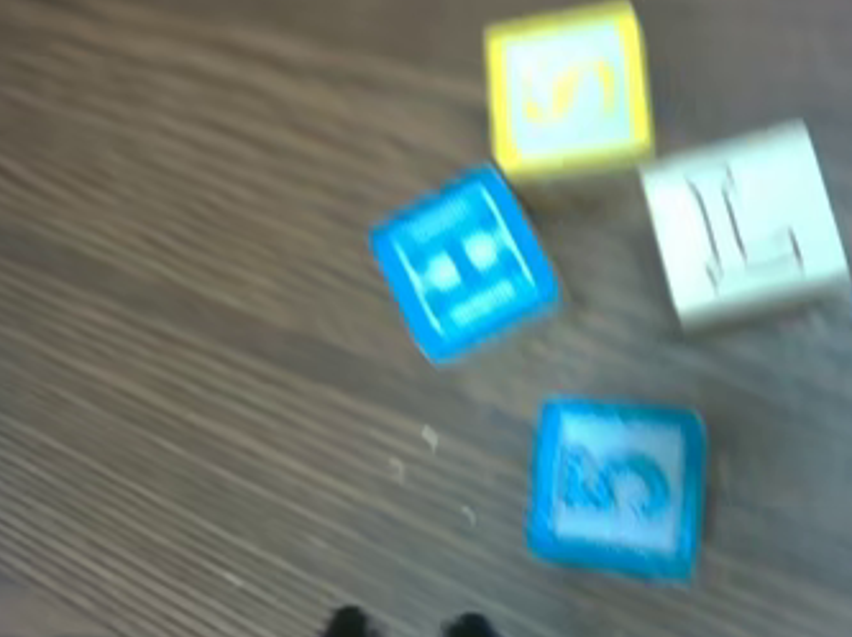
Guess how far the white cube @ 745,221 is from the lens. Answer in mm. 151
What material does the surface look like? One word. Wood
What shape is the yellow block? It is a cube.
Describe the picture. Four toy blocks, two blue, one yellow and one white, lie on a brown wood-grain surface.
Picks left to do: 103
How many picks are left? 103 picks
